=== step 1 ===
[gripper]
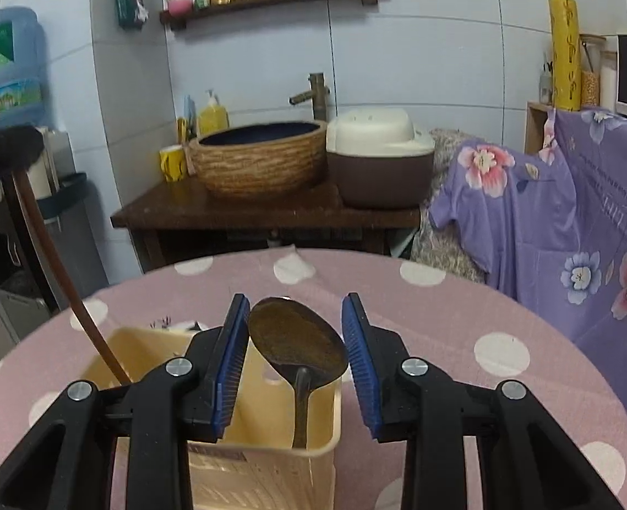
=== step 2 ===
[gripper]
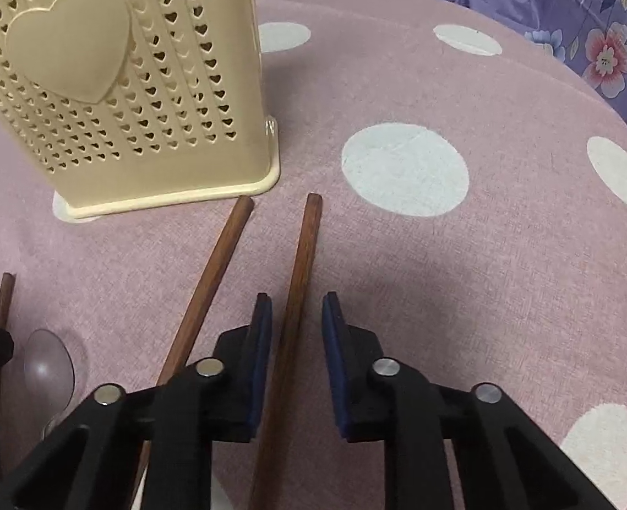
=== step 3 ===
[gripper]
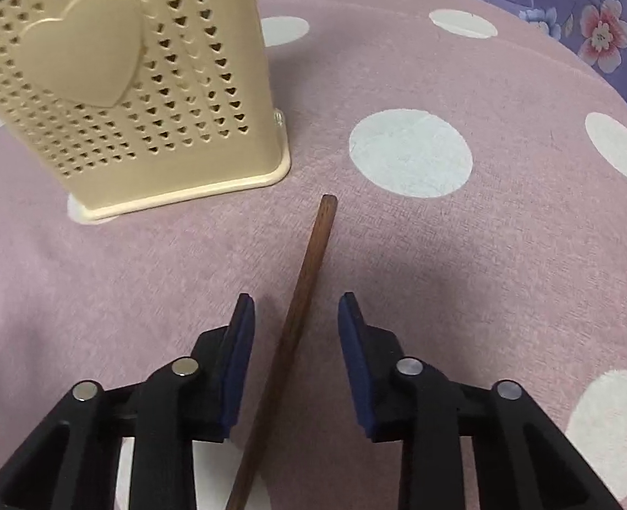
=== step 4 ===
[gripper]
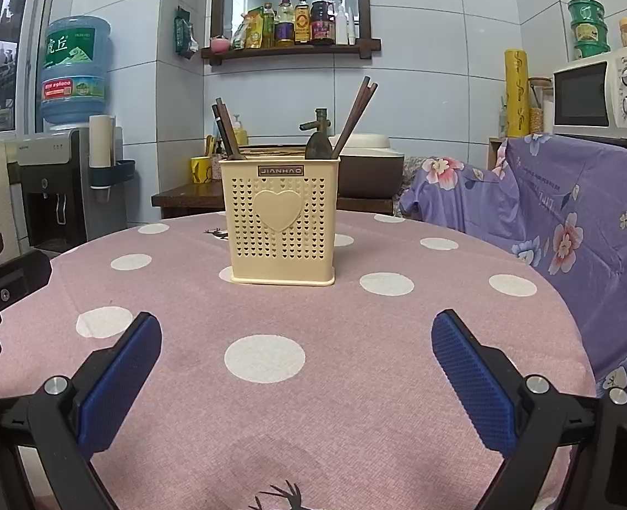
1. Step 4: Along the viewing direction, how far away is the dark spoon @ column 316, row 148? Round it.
42 centimetres.
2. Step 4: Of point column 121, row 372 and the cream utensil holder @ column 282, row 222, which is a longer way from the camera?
The cream utensil holder @ column 282, row 222.
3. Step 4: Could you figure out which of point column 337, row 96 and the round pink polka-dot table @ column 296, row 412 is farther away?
Point column 337, row 96.
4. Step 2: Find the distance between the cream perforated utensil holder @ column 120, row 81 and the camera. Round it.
10 centimetres.
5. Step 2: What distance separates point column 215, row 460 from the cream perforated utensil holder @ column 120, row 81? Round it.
14 centimetres.
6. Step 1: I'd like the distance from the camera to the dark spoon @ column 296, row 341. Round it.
12 centimetres.
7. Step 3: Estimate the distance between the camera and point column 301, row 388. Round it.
12 centimetres.
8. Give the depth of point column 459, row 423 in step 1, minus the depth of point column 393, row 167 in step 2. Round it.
-11 centimetres.
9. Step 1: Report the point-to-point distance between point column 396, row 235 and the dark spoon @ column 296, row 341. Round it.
69 centimetres.
